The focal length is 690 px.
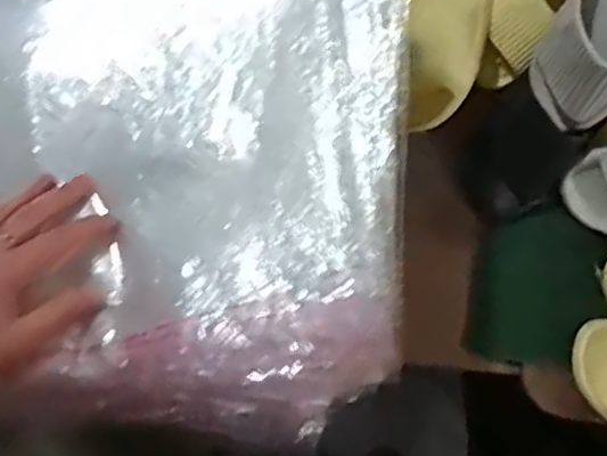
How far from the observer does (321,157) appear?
0.473m

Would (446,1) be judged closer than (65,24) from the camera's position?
No

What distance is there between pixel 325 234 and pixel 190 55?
0.187 metres

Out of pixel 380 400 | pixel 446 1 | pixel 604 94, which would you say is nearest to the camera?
pixel 604 94

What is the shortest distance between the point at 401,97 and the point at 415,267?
290mm

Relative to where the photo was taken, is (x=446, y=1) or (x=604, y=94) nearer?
(x=604, y=94)

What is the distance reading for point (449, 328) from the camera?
0.785 m

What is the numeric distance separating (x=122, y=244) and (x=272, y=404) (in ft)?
0.529

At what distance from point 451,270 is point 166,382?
40.1 cm

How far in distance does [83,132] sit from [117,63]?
60 mm

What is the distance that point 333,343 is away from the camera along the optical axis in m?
0.455

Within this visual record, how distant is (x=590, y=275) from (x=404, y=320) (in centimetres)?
22.8

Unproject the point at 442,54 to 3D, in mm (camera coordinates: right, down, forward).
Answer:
(166, -205, 789)

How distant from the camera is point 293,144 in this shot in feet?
1.585

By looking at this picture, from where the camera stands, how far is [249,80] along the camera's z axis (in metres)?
0.518

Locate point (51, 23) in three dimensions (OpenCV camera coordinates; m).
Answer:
(-0.193, -0.161, 0.554)

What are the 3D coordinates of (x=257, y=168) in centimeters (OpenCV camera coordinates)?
(-3.0, -4.3, 49.5)

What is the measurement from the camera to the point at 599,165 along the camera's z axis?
0.720m

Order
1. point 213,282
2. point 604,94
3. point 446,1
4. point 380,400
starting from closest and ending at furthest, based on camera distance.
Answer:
point 213,282
point 604,94
point 446,1
point 380,400

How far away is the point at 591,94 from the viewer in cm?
66.9

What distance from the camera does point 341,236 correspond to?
459 mm

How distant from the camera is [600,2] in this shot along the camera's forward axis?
65.7cm

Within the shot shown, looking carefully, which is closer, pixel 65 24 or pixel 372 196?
pixel 372 196
